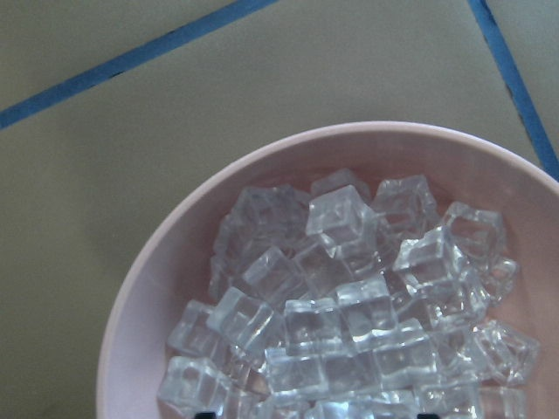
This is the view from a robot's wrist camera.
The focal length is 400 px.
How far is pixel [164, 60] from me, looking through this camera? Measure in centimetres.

Depth: 24.0 centimetres.

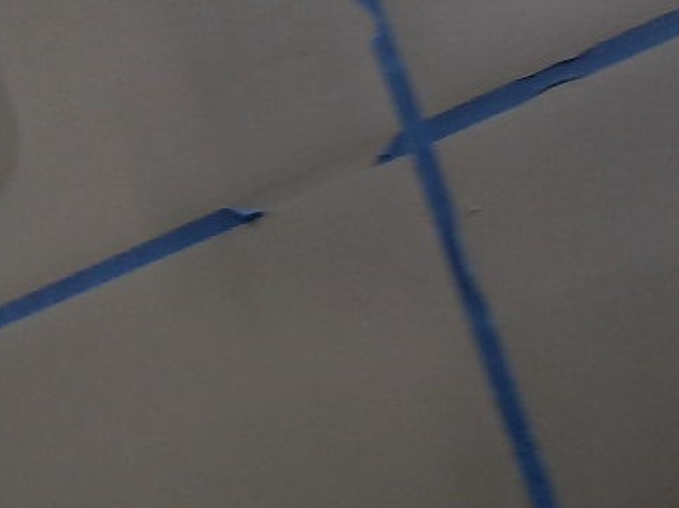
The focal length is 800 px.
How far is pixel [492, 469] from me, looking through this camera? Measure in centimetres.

Depth: 31.3 centimetres.

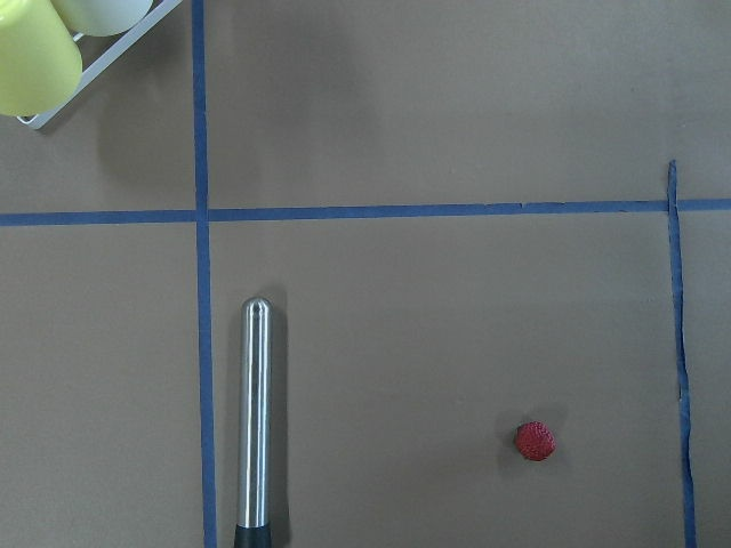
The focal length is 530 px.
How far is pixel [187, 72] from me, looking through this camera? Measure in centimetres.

Depth: 43.1 centimetres.

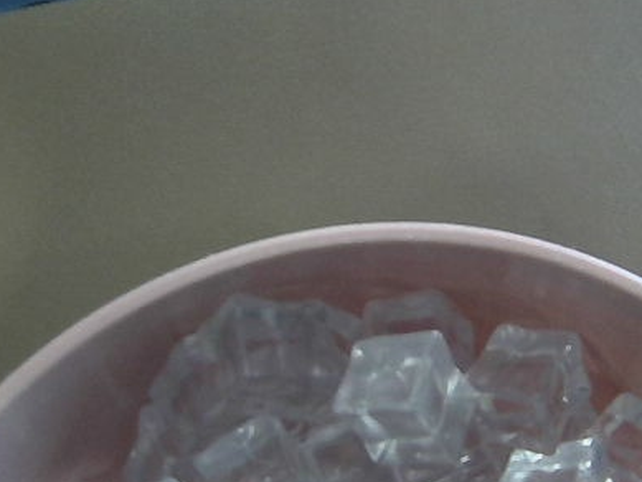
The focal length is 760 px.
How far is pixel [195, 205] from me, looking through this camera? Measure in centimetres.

Depth: 23.7 centimetres.

